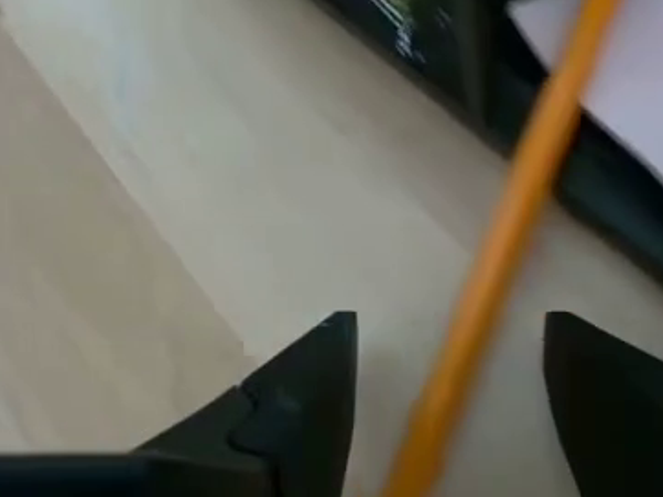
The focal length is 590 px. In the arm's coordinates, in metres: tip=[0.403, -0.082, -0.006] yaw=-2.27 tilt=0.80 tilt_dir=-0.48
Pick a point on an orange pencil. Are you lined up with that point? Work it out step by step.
Orange pencil: at (510, 222)
Spot straight below the gripper: (450, 333)
Offset right in the image: about 0.013 m
Offset up in the image: about 0.019 m
Image right, in the arm's axes = (cos(yaw), sin(yaw)) = (cos(-2.27), sin(-2.27)) = (-0.644, -0.765)
Image up, in the arm's axes = (-sin(yaw), cos(yaw)) = (0.765, -0.644)
Move = offset right * image right + offset up * image up = 0.013 * (-0.644, -0.765) + 0.019 * (0.765, -0.644) = (0.006, -0.022) m
New position = tip + move = (0.403, -0.082) + (0.006, -0.022) = (0.409, -0.104) m
Length of the move = sqrt(0.006^2 + (-0.022)^2) = 0.023 m
Lined up (within 0.02 m)? 0.023 >= 0.02, so no
